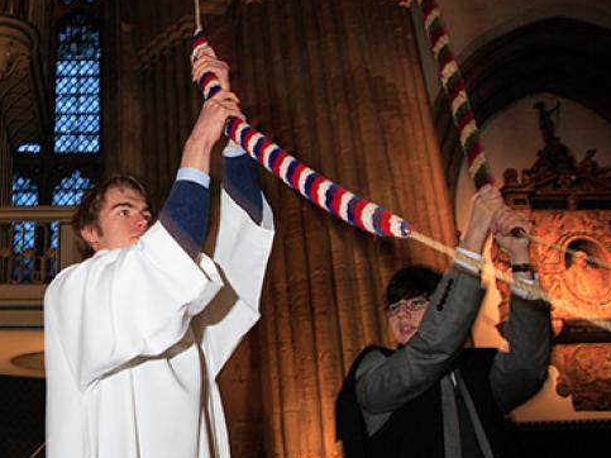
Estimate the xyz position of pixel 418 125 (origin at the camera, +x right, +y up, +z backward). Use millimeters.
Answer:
(985, 903, -6799)

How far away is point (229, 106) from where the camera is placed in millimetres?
2021

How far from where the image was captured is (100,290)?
1.75 meters

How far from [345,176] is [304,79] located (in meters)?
1.09

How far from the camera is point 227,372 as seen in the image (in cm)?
662

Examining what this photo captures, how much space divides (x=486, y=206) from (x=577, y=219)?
7613mm

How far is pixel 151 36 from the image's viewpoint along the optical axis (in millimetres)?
9724

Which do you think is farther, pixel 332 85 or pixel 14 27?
pixel 14 27

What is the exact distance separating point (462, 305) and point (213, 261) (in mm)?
693

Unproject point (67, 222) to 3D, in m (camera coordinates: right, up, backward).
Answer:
(-2.67, 0.08, -8.59)

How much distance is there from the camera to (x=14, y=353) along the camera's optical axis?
29.5 feet

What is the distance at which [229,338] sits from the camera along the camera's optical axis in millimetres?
2126

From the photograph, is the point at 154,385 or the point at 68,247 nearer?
the point at 154,385

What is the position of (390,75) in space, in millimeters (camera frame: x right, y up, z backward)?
(750, 1361, -6875)

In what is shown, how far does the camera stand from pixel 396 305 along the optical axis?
2.51m

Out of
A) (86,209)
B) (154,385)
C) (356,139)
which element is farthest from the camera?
(356,139)

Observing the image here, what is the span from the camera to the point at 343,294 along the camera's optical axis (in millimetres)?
5919

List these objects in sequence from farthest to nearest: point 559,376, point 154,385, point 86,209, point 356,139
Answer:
point 559,376
point 356,139
point 86,209
point 154,385

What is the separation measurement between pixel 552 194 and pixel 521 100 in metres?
1.43

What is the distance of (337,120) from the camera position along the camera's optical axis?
6.58 m

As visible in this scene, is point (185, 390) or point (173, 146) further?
point (173, 146)

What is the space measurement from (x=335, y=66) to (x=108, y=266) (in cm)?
526

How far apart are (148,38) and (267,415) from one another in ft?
18.6
